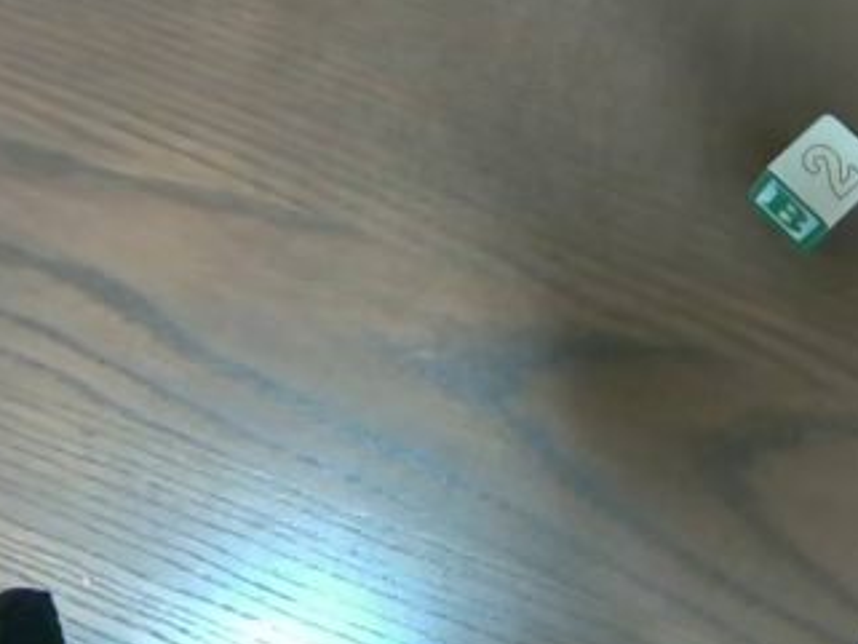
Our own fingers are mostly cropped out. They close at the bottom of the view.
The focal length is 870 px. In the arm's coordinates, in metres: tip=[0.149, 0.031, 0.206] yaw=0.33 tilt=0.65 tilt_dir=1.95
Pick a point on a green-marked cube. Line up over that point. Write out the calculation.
Green-marked cube: at (819, 183)
Spot straight below the gripper: (472, 544)
Error right in the image ≈ 0.119 m
Error up in the image ≈ 0.122 m
Image right, in the arm's axes = (cos(yaw), sin(yaw)) = (cos(0.33), sin(0.33)) = (0.946, 0.324)
Image up, in the arm's axes = (-sin(yaw), cos(yaw)) = (-0.324, 0.946)
Move = error right · image right + error up · image up = 0.119 · (0.946, 0.324) + 0.122 · (-0.324, 0.946) = (0.073, 0.154) m
Target = tip + move = (0.149, 0.031) + (0.073, 0.154) = (0.222, 0.185) m
Length of the move = √(0.073² + 0.154²) = 0.170 m
Lined up to begin with (within 0.02 m)? 0.170 ≥ 0.02, so no
